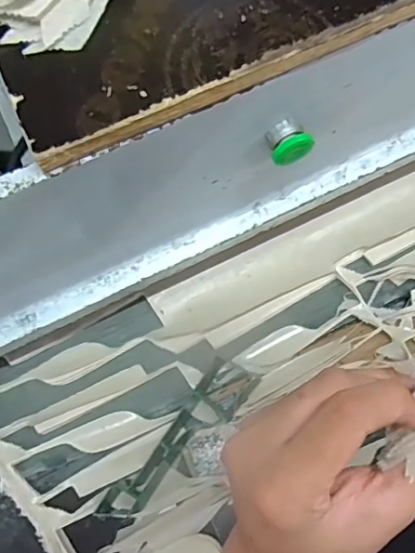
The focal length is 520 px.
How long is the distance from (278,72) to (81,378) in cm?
42.1

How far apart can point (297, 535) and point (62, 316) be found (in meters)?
0.415

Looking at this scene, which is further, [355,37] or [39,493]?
[39,493]

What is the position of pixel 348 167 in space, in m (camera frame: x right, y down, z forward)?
(0.157, -0.120, 0.563)

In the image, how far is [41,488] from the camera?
62.7 centimetres

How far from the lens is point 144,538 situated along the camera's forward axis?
588mm

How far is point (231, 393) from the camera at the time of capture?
0.605 meters

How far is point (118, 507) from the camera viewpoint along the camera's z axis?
598 millimetres

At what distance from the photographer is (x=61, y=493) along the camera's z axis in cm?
61.5

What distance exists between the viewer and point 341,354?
1.913 ft

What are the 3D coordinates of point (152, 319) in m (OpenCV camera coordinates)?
(-0.063, 0.052, 0.636)

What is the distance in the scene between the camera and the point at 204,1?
381mm

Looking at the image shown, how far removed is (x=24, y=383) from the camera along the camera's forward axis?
2.095 ft

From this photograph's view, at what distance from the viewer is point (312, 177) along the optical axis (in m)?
0.563

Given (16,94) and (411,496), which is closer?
(411,496)

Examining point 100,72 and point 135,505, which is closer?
point 100,72

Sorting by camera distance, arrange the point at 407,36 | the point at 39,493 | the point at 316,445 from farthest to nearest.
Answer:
1. the point at 407,36
2. the point at 39,493
3. the point at 316,445

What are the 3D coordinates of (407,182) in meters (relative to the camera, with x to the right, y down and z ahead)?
(0.255, -0.119, 0.636)

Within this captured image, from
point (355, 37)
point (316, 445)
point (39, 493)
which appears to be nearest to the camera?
point (316, 445)

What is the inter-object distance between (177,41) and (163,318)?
339 mm

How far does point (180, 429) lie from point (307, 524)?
0.421m

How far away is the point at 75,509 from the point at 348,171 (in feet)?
1.612

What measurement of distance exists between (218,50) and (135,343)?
1.212 feet
